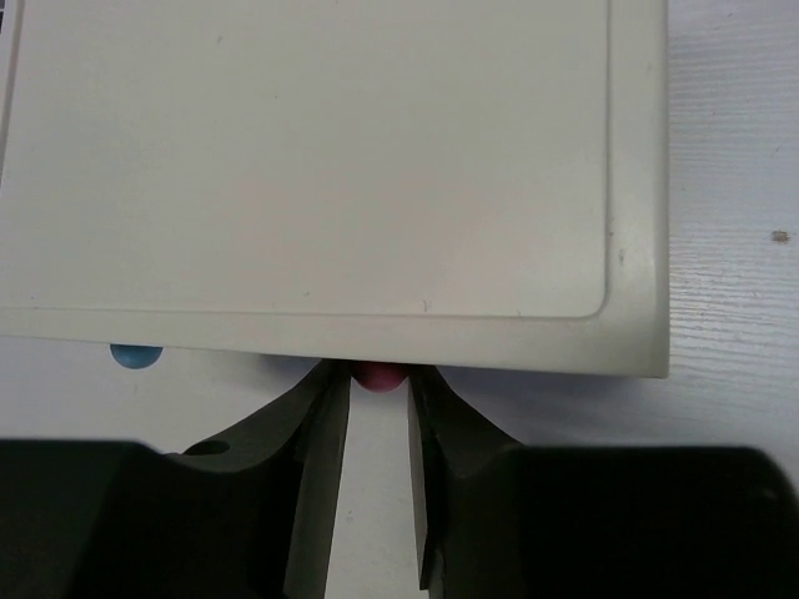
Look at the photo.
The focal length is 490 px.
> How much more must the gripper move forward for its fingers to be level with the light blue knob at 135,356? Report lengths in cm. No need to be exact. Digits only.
2
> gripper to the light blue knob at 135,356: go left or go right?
left
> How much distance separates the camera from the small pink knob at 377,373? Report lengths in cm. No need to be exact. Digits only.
14
